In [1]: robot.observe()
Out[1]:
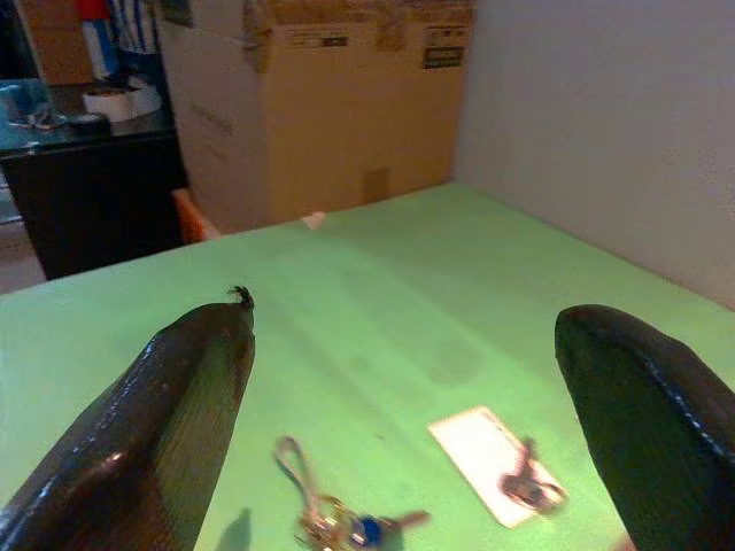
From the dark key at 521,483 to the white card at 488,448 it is 31 mm.
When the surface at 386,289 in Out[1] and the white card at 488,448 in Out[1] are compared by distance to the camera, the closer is the white card at 488,448 in Out[1].
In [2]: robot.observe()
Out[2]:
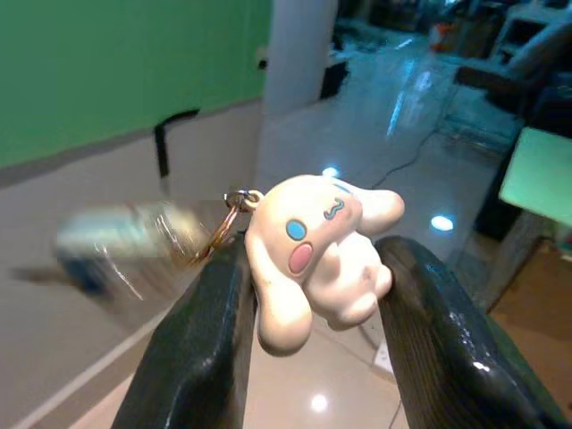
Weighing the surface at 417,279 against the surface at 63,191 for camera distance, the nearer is the surface at 417,279.
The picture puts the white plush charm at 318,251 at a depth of 82 mm.
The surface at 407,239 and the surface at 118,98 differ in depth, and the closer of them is the surface at 407,239.
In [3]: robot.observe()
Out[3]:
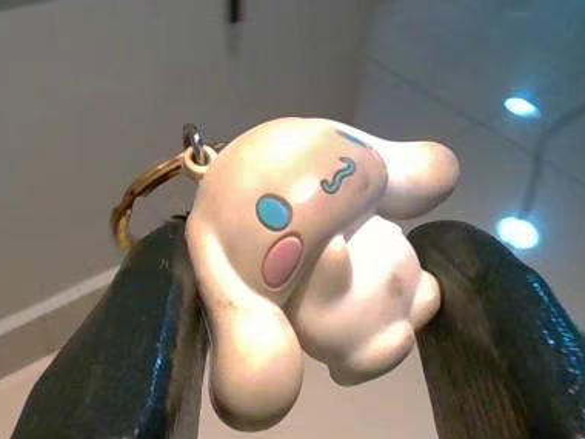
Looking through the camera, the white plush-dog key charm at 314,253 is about 82 mm away.
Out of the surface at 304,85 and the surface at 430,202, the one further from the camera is the surface at 304,85.
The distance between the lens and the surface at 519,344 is 70 mm.
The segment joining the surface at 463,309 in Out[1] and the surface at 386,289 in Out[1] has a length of 79 mm.
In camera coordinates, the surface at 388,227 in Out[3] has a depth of 91 mm.
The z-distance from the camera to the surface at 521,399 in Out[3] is 66 mm.
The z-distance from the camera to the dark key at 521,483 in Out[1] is 292 mm.
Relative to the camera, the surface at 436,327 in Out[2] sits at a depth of 65 mm.
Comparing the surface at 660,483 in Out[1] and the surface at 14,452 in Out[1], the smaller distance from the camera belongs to the surface at 660,483 in Out[1].
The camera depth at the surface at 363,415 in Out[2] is 794 mm.
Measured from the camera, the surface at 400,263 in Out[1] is 520 mm away.
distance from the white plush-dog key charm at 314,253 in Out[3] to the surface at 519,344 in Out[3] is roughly 27 mm
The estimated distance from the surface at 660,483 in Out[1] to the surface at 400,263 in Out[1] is 455 mm.
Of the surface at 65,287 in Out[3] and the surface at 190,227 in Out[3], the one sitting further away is the surface at 65,287 in Out[3].
